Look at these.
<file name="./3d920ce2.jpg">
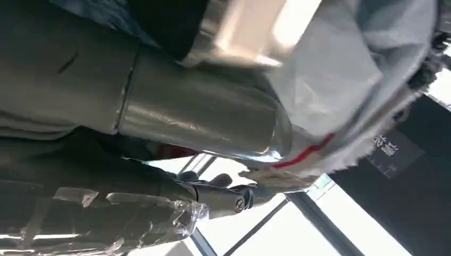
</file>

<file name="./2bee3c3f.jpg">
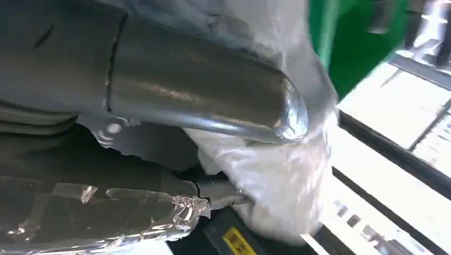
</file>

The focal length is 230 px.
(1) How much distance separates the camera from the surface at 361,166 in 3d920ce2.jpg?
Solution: About 0.30 m
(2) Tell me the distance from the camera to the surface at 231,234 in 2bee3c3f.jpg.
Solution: About 0.32 m
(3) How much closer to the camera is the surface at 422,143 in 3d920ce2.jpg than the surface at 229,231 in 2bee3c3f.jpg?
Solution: 0.06 m
